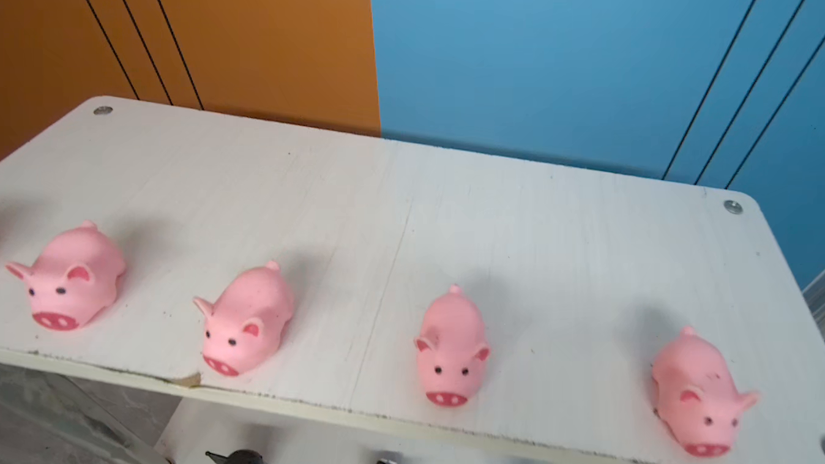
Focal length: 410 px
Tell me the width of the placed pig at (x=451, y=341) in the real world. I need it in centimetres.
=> Looks like 3cm.
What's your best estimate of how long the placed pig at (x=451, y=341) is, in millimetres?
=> I'd guess 45mm.
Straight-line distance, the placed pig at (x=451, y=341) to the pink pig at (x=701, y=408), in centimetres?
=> 10cm or so.
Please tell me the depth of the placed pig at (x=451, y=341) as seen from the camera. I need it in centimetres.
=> That's 17cm.
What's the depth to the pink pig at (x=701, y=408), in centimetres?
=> 16cm.
